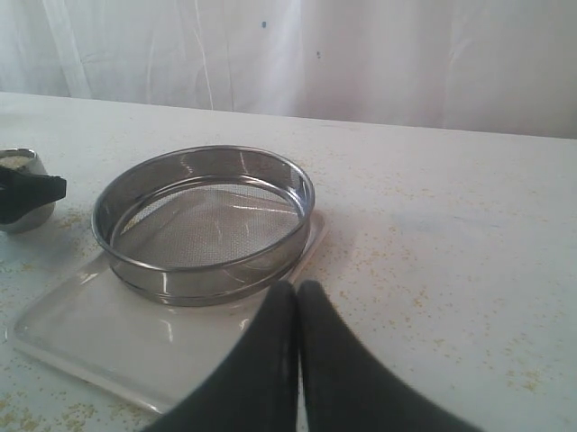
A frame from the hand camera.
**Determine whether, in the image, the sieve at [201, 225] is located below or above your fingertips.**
The sieve at [201, 225] appears above the fingertips in the image.

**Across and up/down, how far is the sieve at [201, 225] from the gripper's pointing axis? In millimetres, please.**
Shift 90 mm left and 121 mm down.

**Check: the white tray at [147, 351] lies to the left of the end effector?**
yes

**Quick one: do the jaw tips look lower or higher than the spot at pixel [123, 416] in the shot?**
In the shot, the jaw tips appear higher than the spot at pixel [123, 416].

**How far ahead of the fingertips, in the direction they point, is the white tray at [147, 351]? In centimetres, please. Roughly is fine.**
About 17 cm along the axis.

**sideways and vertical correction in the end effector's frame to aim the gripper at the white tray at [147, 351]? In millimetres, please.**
Shift 104 mm left and 151 mm down.

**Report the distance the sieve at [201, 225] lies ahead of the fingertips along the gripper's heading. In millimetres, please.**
I'd say 338 mm.

